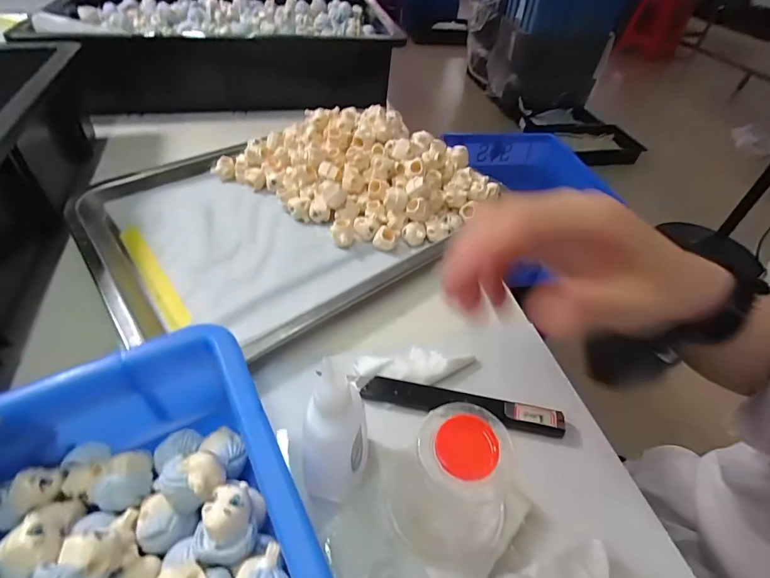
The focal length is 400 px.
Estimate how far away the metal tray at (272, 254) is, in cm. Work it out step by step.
Endpoints: (104, 305), (488, 176)
Actual span ≈ 37.2 cm
Apparent span = sqrt((488 - 104)^2 + (305 - 176)^2) = 405 px
Distance from the camera = focal length * actual span / apparent span = 400 * 37.2 / 405 = 36.7 cm
